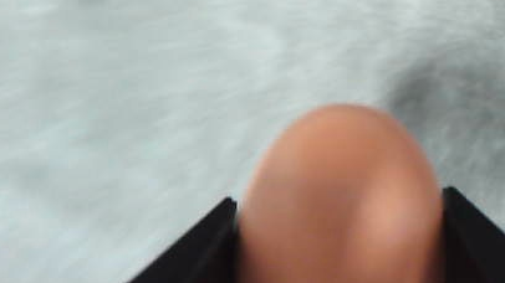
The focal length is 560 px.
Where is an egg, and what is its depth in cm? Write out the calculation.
Location: (340, 265)
Edge pixels: (238, 240), (442, 240)
Size in the image = 442 − 238 = 204 px
True size ≈ 3.8 cm
Depth = focal length × true size ÷ size in the image = 560 × 3.8 ÷ 204 = 10.4 cm
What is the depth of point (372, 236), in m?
0.10
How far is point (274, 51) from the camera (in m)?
0.19
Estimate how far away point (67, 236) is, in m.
0.20
